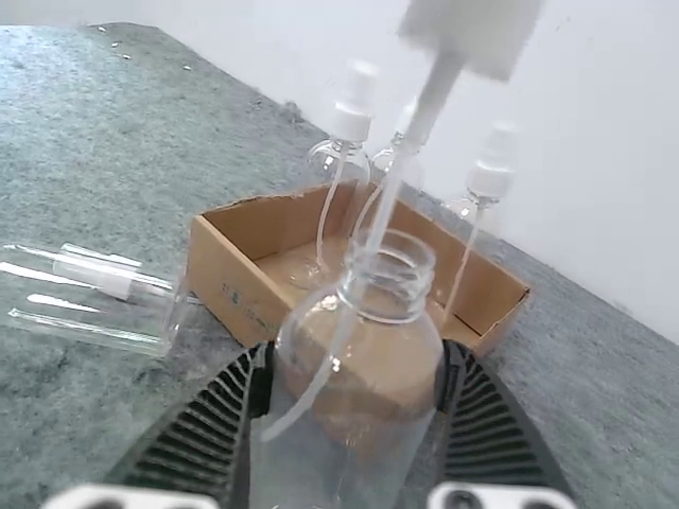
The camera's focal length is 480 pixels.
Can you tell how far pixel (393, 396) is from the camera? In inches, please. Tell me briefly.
Somewhere near 4.5 inches.
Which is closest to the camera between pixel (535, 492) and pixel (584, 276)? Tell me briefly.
The closer one is pixel (535, 492).
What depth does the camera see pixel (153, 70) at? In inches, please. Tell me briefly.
The depth is 22.5 inches.
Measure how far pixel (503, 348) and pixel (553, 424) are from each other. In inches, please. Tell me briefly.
About 2.5 inches apart.
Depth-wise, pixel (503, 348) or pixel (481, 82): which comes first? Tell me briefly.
I'd say pixel (503, 348).
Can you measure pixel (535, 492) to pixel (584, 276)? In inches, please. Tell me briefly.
Best guess: 16.6 inches.
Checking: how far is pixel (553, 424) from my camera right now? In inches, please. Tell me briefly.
The depth is 11.7 inches.
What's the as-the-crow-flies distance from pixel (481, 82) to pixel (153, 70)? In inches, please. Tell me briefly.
Just about 15.0 inches.
